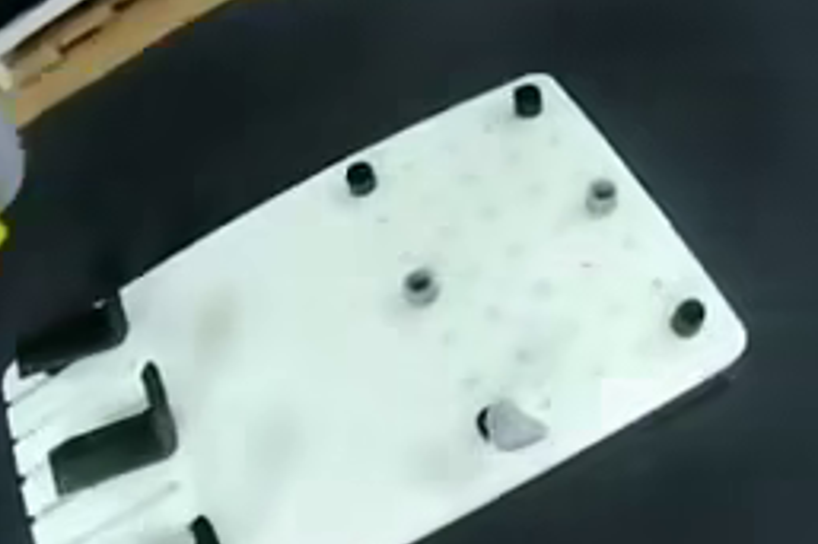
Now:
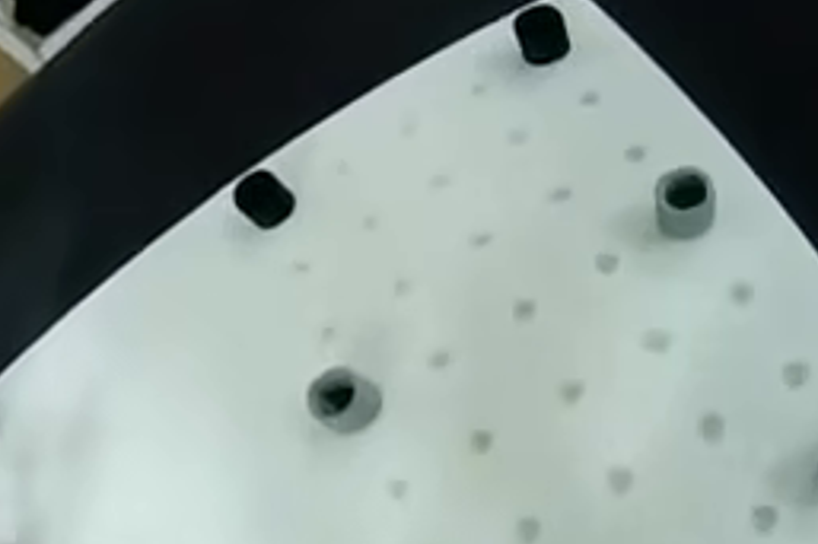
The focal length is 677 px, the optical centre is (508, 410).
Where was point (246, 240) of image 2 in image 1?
[345, 202]
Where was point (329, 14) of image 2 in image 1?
[381, 66]
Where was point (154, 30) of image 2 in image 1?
[235, 54]
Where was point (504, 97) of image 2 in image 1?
[505, 134]
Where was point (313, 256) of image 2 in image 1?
[390, 214]
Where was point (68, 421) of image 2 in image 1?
[205, 310]
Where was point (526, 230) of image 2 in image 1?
[517, 208]
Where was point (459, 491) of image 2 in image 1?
[484, 336]
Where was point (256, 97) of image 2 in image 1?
[333, 116]
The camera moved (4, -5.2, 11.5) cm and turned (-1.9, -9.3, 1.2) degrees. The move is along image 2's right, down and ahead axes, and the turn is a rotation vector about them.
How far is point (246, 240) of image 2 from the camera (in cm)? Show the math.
Match in image 1: (345, 202)
Lens distortion: too large to triangulate
Depth by eye ≈ 16.1 cm
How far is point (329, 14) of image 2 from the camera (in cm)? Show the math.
Match in image 1: (381, 66)
Lens distortion: too large to triangulate
Depth by eye ≈ 18.7 cm
